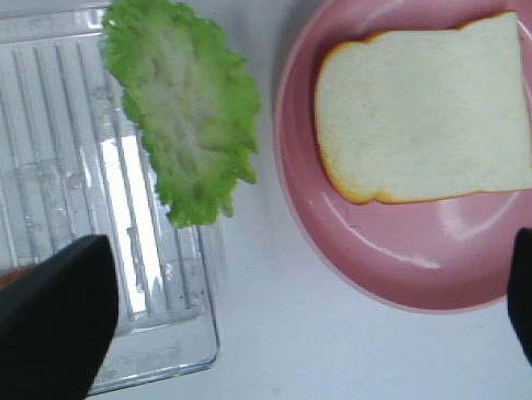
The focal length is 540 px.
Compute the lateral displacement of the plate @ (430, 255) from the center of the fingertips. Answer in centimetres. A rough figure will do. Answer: right by 8 centimetres
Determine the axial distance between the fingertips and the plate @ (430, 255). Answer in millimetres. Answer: 191 millimetres
